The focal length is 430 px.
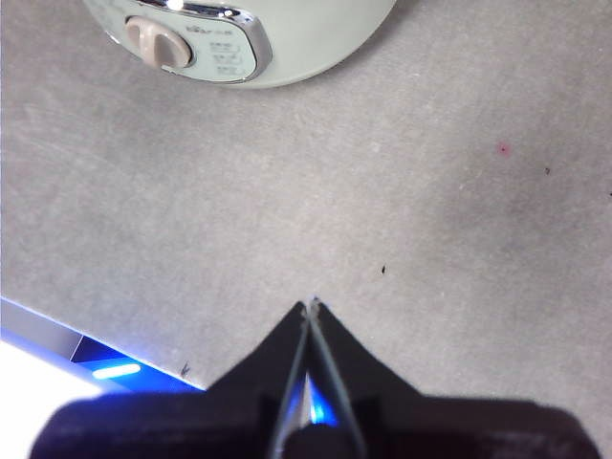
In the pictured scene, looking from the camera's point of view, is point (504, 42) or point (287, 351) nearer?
point (287, 351)

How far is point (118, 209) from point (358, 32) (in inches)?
8.71

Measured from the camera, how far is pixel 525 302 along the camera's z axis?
325 mm

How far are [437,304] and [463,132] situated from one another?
0.137 meters

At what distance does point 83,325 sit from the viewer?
32.2 cm

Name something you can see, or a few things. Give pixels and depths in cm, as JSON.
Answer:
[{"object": "pot", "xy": [288, 39], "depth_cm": 26.9}]

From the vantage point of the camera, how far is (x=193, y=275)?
0.328m

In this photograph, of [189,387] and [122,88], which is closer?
[189,387]

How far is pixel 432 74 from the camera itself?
13.74 inches

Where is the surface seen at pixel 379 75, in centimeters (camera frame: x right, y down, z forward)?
(5.3, -12.4, 34.9)

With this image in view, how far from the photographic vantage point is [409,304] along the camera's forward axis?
1.068ft

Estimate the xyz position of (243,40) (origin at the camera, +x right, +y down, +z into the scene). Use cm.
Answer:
(-4.0, -10.8, 24.9)

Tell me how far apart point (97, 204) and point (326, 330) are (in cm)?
28.8

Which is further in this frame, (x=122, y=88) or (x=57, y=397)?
(x=122, y=88)

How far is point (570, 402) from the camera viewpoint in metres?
0.315

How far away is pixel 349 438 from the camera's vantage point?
72mm

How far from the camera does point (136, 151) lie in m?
0.341

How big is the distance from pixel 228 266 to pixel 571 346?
263mm
